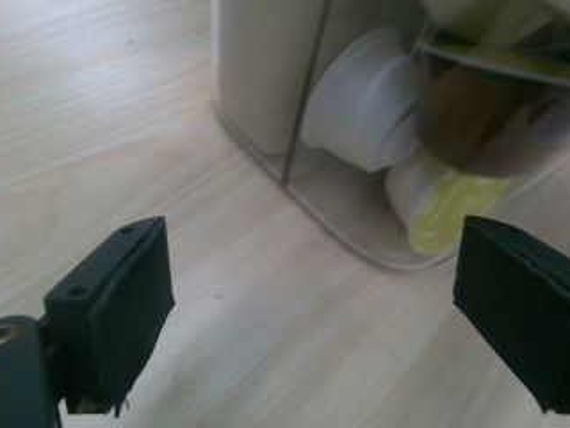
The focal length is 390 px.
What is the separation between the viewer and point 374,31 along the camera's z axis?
0.123m

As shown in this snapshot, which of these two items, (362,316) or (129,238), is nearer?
(129,238)

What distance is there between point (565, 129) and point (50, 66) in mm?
227

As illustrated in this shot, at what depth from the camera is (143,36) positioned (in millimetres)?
229

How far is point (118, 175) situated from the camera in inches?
6.70

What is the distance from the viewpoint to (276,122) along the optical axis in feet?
0.520

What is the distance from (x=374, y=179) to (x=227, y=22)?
0.095m

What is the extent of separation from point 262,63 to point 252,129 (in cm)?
3.6

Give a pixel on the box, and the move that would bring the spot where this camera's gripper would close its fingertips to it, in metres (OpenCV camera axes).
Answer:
[360, 134], offset (0.021, -0.036, 0.026)

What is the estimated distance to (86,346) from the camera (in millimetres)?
64

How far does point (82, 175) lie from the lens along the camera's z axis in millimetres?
167

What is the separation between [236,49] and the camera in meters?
0.158

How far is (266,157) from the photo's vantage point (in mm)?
179

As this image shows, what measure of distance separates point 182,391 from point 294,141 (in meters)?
0.099

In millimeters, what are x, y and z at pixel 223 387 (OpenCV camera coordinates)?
(-21, 59, 131)

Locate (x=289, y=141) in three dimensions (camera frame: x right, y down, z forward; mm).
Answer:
(2, -29, 158)

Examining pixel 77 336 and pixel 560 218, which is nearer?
pixel 77 336

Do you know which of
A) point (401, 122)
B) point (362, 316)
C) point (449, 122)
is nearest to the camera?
point (449, 122)
